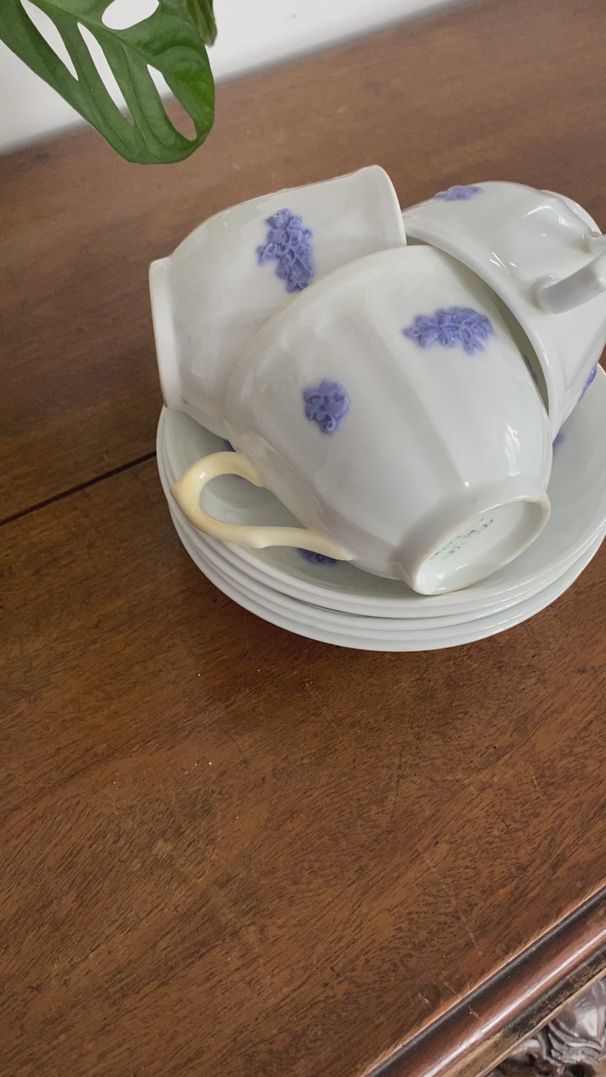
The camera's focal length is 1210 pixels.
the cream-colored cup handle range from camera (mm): 320
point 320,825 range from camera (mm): 329
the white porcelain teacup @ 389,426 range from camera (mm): 298
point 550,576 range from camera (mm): 336
